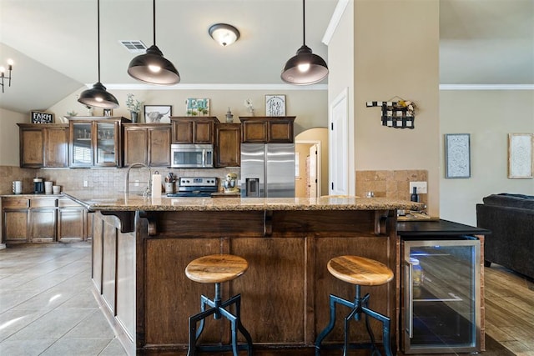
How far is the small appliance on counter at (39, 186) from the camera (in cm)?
468.8
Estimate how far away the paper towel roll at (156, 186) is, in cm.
201.0
